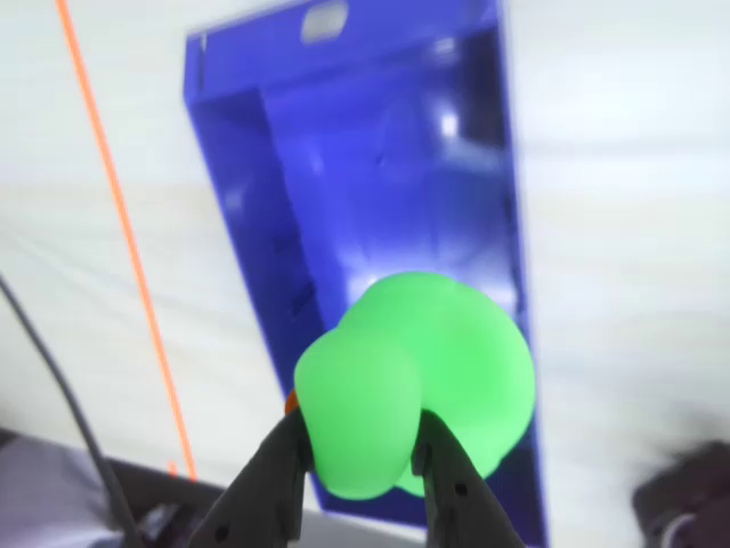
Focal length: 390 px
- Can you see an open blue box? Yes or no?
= yes
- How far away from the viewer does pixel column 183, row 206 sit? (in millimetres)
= 241
